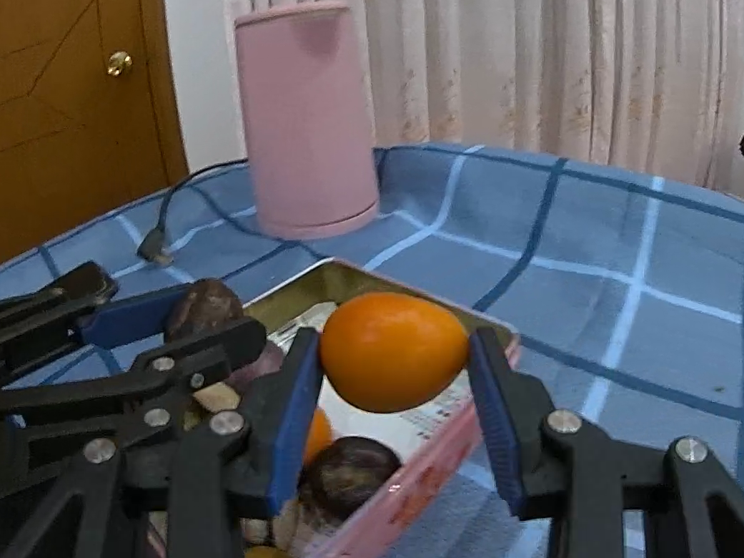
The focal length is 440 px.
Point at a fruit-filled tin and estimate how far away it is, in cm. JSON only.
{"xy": [327, 554], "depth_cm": 12.3}
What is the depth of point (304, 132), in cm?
39.9
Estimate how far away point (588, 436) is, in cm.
6.9
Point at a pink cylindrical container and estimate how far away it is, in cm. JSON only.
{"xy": [307, 128], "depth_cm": 39.7}
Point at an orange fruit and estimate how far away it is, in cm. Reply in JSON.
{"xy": [391, 351], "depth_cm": 10.7}
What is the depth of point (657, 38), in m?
1.444
